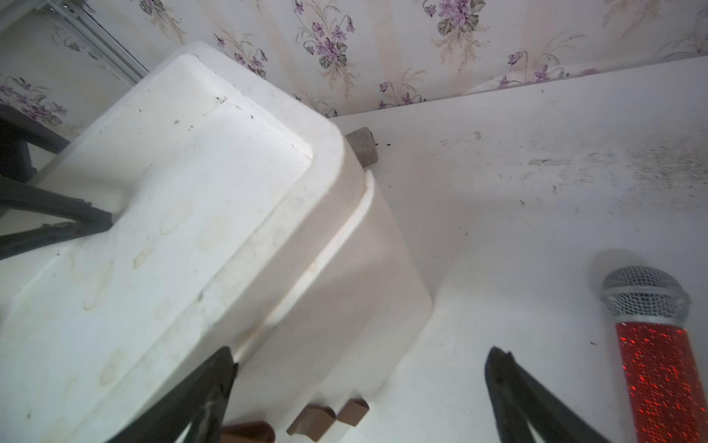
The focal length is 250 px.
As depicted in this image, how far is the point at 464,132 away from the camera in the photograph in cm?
40.7

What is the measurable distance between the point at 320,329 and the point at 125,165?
0.623ft

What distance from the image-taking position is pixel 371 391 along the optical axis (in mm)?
250

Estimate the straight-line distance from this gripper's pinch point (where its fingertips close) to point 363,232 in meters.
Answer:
0.051

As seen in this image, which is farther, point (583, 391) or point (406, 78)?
point (406, 78)

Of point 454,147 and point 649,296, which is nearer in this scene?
point 649,296

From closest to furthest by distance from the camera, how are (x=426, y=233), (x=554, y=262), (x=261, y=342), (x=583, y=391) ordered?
1. (x=261, y=342)
2. (x=583, y=391)
3. (x=554, y=262)
4. (x=426, y=233)

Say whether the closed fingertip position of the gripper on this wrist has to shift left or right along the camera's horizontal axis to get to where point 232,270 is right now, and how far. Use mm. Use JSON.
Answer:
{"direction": "left", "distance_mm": 50}

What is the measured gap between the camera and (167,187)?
0.558ft

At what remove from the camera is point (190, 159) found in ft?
0.576

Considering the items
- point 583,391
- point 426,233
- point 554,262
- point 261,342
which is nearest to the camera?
point 261,342

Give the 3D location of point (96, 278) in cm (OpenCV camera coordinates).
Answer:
(-16.0, 3.4, 15.2)

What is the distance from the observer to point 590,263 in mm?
261

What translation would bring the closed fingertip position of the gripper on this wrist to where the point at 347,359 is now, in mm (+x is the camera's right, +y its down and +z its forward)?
(-7, 39, 77)

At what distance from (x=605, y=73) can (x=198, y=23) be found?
0.741m

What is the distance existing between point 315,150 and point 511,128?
1.253ft

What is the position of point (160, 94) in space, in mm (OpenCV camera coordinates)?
(-147, -88, 186)

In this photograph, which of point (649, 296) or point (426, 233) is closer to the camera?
point (649, 296)

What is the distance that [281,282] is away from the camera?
0.342 feet

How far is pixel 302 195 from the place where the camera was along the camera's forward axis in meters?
0.102

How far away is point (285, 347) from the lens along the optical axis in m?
0.118

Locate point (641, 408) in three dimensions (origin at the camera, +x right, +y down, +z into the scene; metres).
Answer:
(0.212, 0.131, 0.184)

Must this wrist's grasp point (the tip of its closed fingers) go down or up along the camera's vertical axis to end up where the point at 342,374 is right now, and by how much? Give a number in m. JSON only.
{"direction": "down", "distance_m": 0.052}

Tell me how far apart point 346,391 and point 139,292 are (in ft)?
0.514

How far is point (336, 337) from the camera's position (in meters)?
0.147

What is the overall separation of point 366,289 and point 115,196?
19.7 centimetres

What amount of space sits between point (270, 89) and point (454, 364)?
0.951 ft
